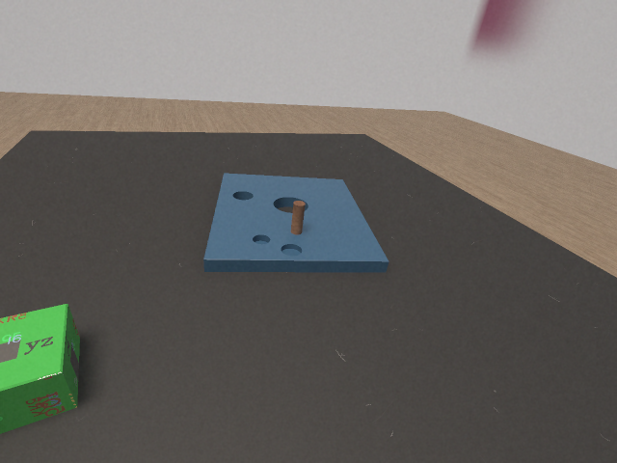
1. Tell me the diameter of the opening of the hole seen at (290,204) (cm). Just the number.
3.9
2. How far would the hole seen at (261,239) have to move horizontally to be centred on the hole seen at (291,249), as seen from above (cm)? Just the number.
3.1
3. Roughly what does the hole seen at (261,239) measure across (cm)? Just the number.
1.6
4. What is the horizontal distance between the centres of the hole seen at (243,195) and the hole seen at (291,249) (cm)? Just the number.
11.7
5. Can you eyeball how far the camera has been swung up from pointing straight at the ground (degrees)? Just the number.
59
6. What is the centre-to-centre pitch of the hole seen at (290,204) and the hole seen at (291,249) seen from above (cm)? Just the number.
8.9
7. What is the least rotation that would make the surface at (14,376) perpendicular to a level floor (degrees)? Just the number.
90
